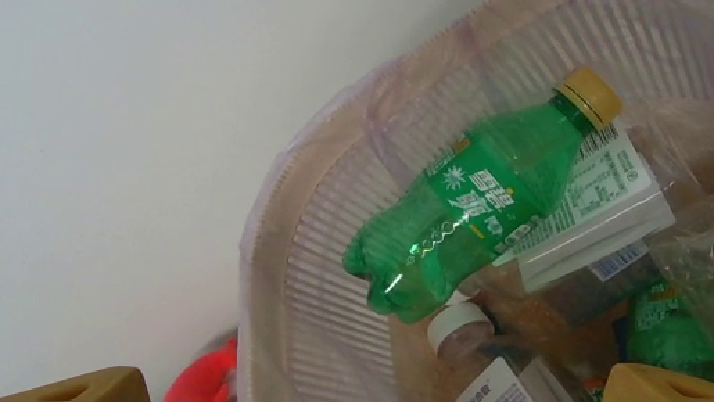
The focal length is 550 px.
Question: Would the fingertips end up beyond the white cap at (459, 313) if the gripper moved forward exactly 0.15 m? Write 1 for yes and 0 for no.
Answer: 0

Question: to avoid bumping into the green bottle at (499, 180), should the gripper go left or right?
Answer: left

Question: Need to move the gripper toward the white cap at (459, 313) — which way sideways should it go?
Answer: right

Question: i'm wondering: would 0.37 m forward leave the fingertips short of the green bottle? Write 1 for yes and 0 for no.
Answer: 0

